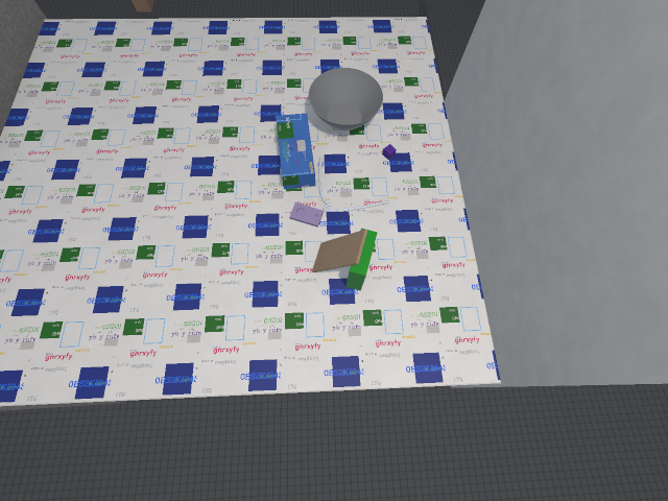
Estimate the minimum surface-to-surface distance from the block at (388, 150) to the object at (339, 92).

6.9 cm.

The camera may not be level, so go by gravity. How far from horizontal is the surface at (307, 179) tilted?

88 deg.

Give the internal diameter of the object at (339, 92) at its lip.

16.7 cm.

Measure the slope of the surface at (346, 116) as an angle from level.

0 deg.

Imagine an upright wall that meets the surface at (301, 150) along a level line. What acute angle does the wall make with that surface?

90 deg.

